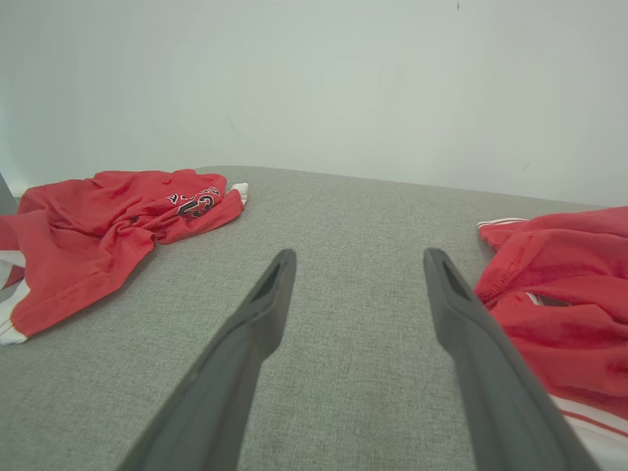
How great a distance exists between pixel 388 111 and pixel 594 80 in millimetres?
357

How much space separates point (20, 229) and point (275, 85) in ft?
1.52

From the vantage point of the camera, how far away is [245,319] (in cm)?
8.1

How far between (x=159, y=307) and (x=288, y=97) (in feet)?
1.59

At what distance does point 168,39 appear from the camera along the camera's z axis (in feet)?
2.02

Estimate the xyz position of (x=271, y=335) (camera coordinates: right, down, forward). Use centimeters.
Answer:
(-1.1, 2.7, 8.6)

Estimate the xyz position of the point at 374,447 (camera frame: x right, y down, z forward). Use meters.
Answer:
(0.033, 0.117, 0.163)

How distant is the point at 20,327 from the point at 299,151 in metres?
0.52

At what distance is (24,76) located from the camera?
0.72m

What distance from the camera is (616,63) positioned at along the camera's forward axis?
453 mm

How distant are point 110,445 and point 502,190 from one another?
0.68 m

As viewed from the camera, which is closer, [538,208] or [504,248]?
[504,248]

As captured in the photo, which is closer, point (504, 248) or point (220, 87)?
point (504, 248)

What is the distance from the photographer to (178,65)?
635mm

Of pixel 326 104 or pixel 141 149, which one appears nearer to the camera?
pixel 326 104

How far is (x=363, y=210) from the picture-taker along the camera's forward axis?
366mm

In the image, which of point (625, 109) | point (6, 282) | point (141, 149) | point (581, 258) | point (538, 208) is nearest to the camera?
point (581, 258)

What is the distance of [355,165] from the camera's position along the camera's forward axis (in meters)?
0.65

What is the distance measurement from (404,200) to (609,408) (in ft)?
0.95

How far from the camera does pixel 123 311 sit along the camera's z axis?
0.25 metres

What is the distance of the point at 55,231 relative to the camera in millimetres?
300

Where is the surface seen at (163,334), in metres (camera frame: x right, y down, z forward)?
(-0.105, 0.070, 0.232)

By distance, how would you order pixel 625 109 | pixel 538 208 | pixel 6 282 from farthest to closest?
pixel 625 109, pixel 538 208, pixel 6 282
